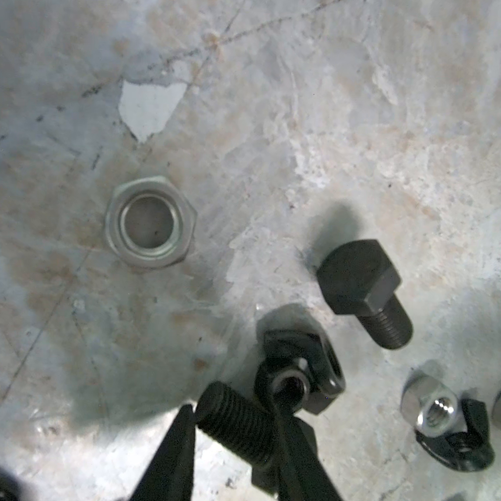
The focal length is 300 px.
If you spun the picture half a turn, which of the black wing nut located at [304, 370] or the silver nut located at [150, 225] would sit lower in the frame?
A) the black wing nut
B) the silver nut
B)
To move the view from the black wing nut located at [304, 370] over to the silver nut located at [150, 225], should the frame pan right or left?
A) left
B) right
A)
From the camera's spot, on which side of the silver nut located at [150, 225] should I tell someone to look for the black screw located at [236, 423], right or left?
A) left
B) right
B)
